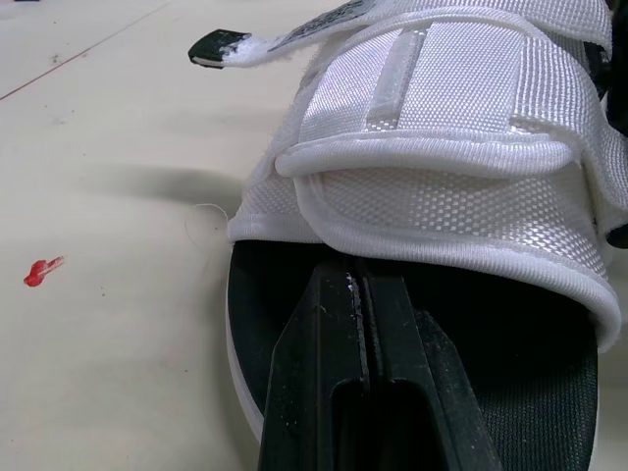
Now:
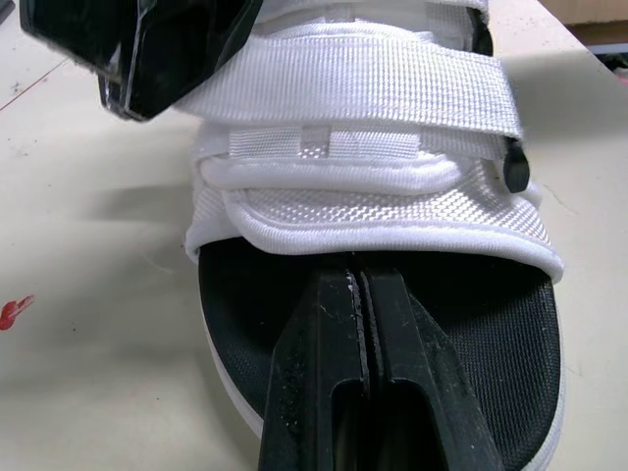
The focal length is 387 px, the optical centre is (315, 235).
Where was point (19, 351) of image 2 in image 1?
[47, 309]
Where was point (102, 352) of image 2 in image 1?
[132, 320]
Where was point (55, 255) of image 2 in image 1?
[88, 221]
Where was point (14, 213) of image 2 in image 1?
[48, 176]
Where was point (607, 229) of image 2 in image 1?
out of view
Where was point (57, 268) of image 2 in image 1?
[89, 234]
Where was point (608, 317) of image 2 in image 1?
out of view
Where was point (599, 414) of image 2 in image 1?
out of view
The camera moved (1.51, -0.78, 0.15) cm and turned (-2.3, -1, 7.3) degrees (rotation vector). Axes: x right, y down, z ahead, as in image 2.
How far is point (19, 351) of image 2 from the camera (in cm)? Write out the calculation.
Same point in image 1: (47, 309)
Lens distortion: too large to triangulate
Depth: about 12.0 cm
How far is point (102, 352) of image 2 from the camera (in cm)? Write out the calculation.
Same point in image 1: (132, 320)
Lens distortion: small
Corrected for the turn = (132, 320) rotated by (2.3, 1, -7.3) degrees = (153, 325)
Parallax in x = 153 - 102 = 51 px
Pixels from centre = 153 - 315 = -162 px
Depth = (focal length * move right - pixels from centre * move ahead) / parallax = (387 * 1.51 - (-162) * 0.15) / 51 = (584.37 - (-24.3)) / 51 = 608.67 / 51 = 11.9 cm
